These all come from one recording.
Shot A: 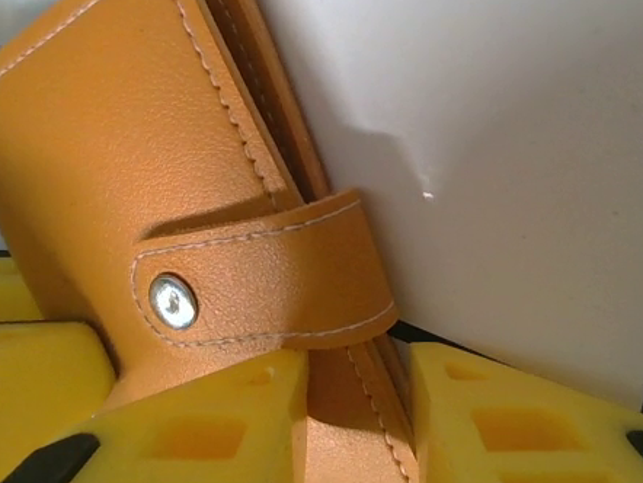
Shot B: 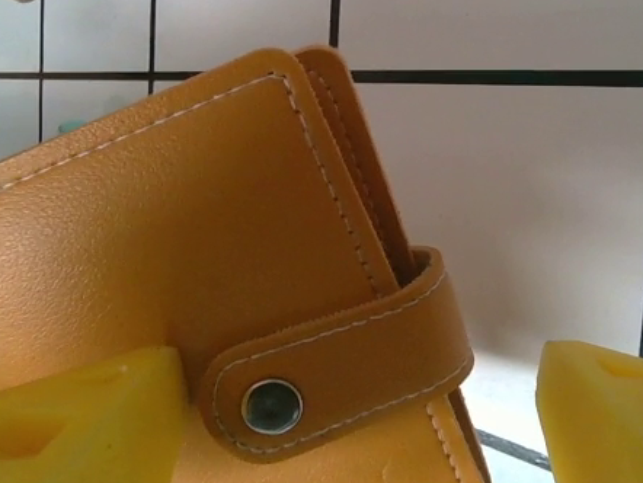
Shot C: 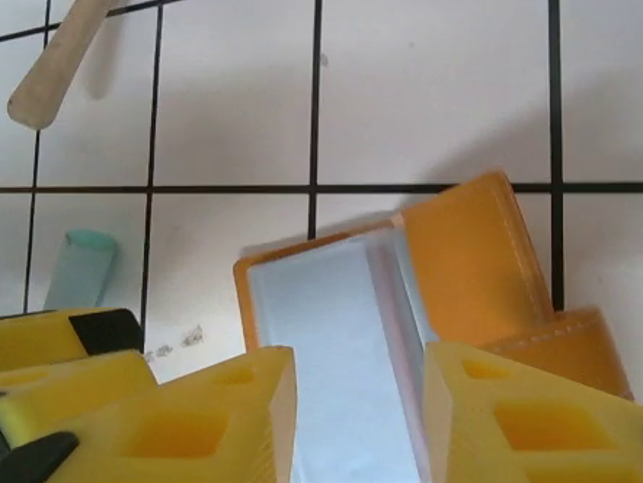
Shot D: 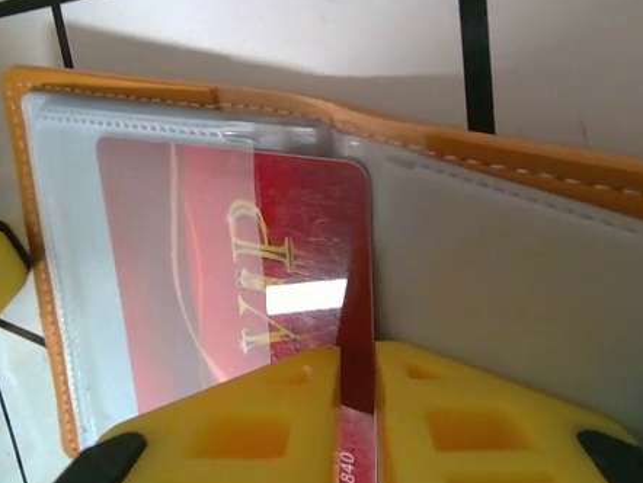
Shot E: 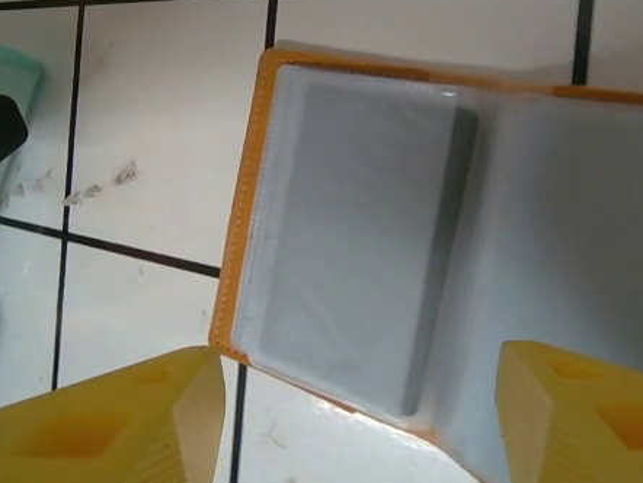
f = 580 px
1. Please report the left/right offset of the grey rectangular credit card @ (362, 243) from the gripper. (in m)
right: 0.002
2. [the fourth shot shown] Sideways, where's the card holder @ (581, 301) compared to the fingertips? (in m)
right: 0.026
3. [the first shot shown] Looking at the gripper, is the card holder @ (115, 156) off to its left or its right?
left
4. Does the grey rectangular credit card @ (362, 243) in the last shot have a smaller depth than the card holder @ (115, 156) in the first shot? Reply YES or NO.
NO
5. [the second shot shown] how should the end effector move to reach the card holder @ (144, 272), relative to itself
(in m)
left: 0.031 / up: 0.021 / back: 0.002
